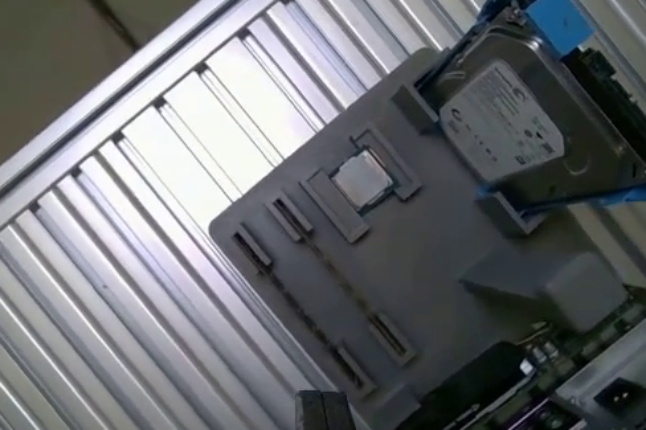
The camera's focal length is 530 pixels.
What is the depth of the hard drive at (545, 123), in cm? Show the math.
True span ≈ 10.2 cm
Opposite edges: (473, 31), (600, 192)
Span in the image = √((600 − 473)² + (192 − 31)²) = 205 px
Distance from the camera = focal length × true span ÷ span in the image = 530 × 10.2 ÷ 205 = 26.4 cm
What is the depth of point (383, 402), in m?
0.37
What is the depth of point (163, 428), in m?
0.38
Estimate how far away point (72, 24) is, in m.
1.06
